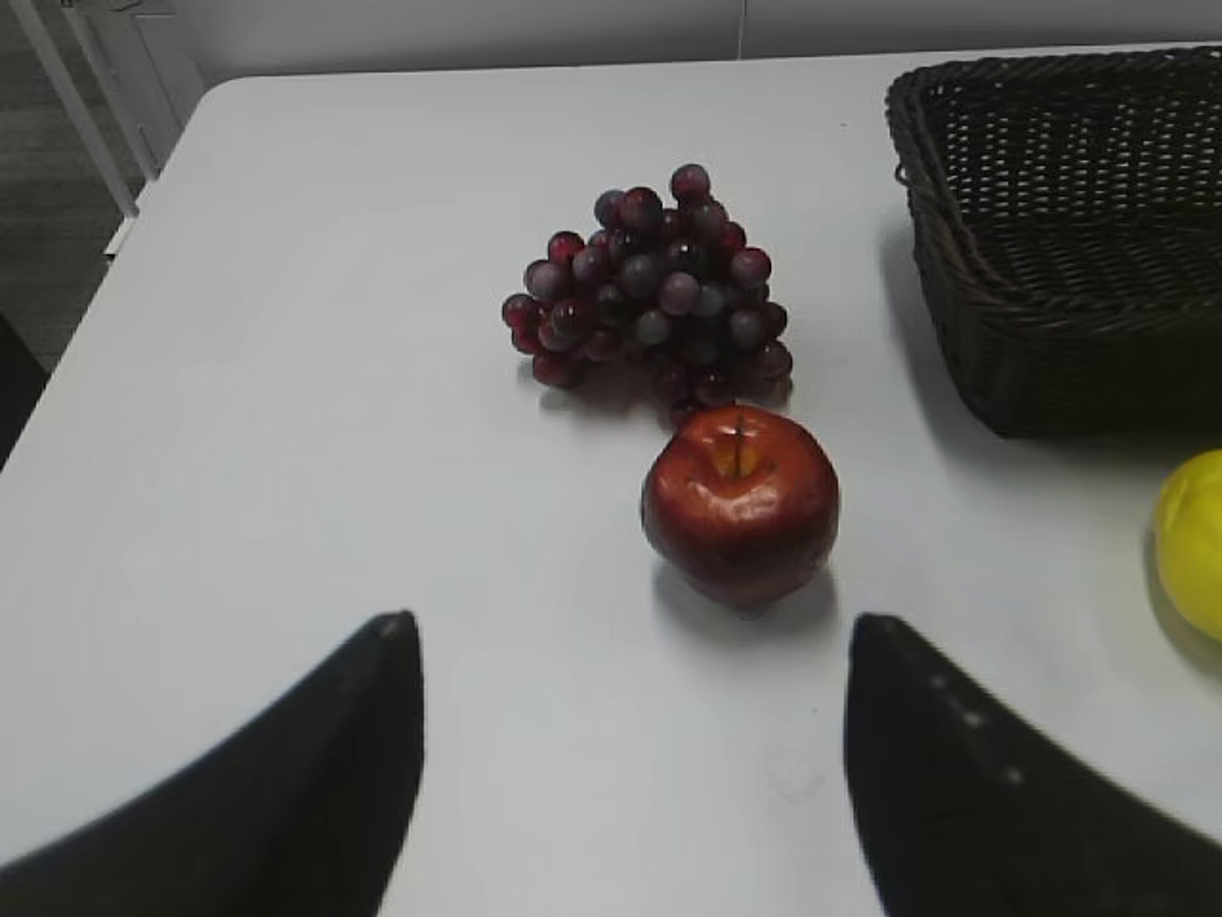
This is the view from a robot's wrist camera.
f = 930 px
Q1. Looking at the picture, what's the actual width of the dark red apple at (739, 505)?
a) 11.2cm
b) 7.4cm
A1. b

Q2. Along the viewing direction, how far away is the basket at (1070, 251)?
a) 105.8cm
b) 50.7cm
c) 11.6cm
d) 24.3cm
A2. b

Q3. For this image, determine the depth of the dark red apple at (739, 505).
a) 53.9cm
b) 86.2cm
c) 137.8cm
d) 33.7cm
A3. d

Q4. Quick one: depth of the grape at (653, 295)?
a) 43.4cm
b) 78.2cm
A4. a

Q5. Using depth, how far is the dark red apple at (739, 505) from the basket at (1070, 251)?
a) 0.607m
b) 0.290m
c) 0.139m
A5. b

